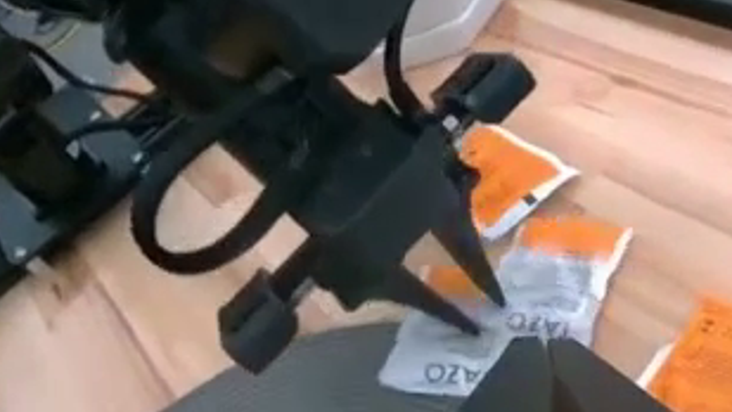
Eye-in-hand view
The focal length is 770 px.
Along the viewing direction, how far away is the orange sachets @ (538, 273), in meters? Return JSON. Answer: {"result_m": 0.385}
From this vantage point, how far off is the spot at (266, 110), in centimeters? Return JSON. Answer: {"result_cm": 30.7}
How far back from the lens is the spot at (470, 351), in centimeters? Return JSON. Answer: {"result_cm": 37.3}
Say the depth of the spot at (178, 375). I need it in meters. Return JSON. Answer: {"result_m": 0.468}
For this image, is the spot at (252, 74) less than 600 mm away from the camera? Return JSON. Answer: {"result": true}
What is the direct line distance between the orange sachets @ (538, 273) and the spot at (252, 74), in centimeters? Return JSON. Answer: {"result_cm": 18.2}
